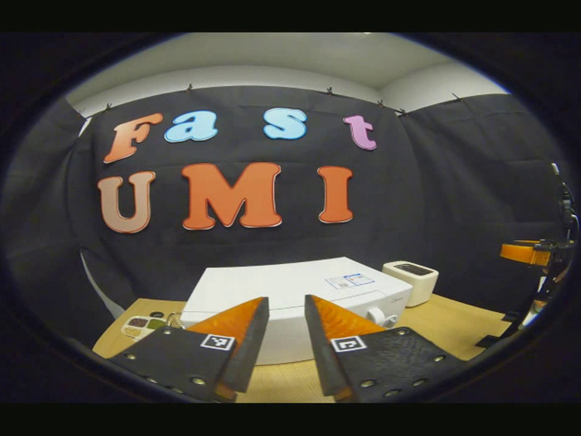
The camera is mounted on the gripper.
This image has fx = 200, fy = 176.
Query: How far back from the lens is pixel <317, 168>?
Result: The distance from the camera to pixel <317, 168> is 0.805m.
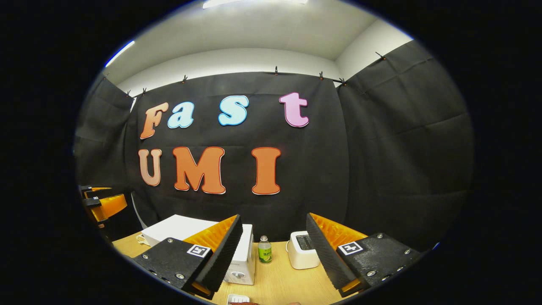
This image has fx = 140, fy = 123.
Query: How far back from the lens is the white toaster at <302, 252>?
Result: The distance from the camera to the white toaster at <302, 252> is 0.362m.
